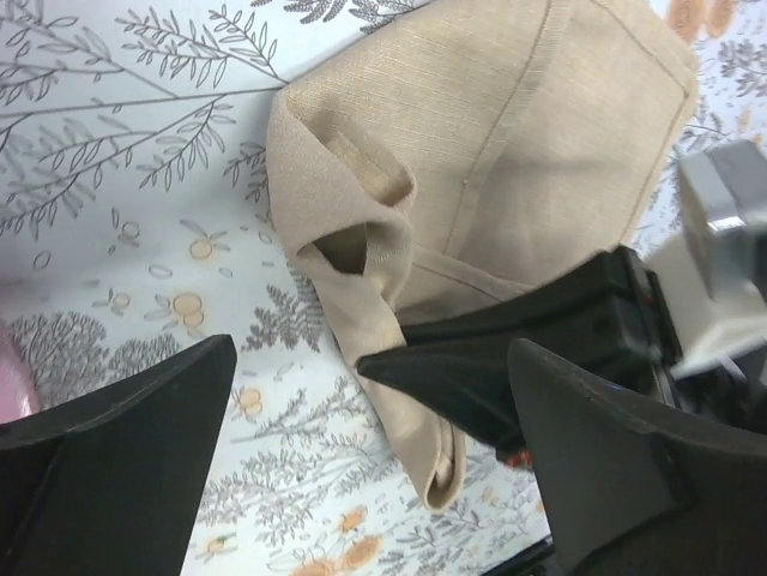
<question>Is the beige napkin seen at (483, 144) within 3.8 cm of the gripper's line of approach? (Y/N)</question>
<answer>N</answer>
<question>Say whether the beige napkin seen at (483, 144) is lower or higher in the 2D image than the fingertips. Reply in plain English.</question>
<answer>In the 2D image, the beige napkin seen at (483, 144) appears higher than the fingertips.</answer>
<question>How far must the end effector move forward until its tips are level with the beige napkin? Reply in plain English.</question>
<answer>The beige napkin is 13.2 cm ahead.</answer>
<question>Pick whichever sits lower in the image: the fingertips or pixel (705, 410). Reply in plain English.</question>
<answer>In the image, pixel (705, 410) appears lower than the fingertips.</answer>
